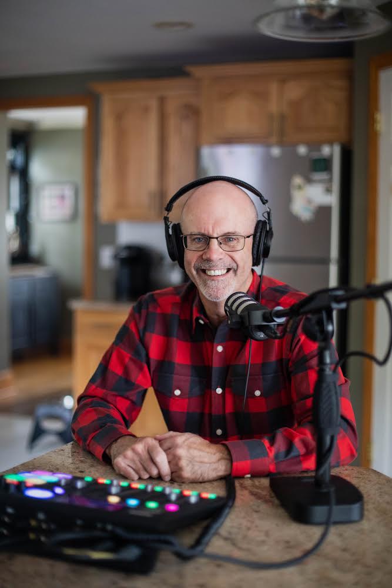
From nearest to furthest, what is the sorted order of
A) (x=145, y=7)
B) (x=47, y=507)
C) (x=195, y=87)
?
(x=47, y=507), (x=145, y=7), (x=195, y=87)

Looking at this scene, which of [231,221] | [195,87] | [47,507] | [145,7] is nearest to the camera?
[47,507]

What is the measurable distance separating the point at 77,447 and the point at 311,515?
1.99 ft

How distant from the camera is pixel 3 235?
5.61m

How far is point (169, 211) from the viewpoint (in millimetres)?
1639

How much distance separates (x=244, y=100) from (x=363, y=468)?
10.0ft

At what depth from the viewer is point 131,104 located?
4453mm

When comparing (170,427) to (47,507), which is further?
(170,427)

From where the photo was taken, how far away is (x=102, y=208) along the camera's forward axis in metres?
4.57

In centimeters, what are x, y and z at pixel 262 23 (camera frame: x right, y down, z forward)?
(20, -82, 210)

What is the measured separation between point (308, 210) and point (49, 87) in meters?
2.35

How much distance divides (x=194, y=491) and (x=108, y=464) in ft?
0.93

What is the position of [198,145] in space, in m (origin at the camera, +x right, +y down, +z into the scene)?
(0.02, -0.91, 4.25)

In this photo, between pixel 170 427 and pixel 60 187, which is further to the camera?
pixel 60 187

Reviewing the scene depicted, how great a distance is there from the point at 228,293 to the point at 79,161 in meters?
6.66

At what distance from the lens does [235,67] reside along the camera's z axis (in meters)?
3.95

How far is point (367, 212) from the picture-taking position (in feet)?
11.8

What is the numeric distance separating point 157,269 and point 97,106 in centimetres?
120

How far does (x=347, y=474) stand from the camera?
4.21 feet

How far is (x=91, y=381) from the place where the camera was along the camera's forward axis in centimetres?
163

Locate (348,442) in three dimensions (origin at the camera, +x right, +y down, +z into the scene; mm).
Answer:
(291, 282, 1322)

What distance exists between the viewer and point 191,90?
169 inches

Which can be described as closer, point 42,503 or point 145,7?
point 42,503
